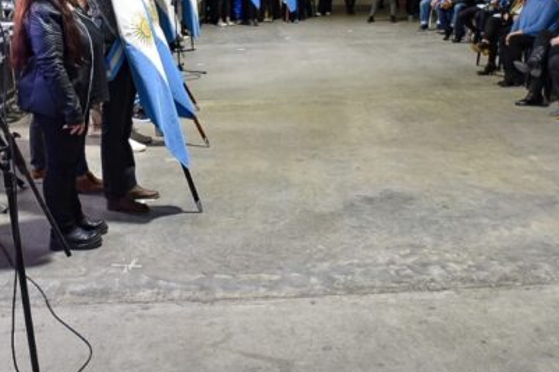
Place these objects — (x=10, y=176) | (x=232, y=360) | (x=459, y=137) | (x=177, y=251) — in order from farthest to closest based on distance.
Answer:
(x=459, y=137) → (x=177, y=251) → (x=232, y=360) → (x=10, y=176)

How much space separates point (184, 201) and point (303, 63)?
490cm

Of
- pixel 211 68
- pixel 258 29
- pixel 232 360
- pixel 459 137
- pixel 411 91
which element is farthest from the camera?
pixel 258 29

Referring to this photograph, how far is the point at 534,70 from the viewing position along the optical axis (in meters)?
6.44

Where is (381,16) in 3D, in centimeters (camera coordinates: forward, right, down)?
(1463, 201, -336)

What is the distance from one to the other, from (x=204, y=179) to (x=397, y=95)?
2939mm

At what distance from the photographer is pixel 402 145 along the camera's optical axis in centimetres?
532

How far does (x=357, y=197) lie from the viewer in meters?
4.27

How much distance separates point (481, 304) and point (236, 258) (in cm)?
111

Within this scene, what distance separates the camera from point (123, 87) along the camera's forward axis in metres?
3.89

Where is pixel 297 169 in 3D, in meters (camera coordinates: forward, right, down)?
(4.79, 0.12, -0.11)

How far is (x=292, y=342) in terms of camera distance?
9.04 ft

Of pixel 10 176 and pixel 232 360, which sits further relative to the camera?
pixel 232 360

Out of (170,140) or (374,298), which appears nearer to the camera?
(374,298)

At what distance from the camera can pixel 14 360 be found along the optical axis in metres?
2.57

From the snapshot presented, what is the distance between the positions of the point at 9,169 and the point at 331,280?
1.60 metres

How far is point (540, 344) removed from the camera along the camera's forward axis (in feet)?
8.88

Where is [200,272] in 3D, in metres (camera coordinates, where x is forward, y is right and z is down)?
(3.34, -0.35, 0.37)

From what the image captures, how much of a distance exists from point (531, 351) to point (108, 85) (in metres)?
2.31

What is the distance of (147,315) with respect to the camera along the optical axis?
2971 mm

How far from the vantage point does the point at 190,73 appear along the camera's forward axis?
8.32 m

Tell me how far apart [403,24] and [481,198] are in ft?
31.2

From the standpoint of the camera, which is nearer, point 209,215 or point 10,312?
point 10,312
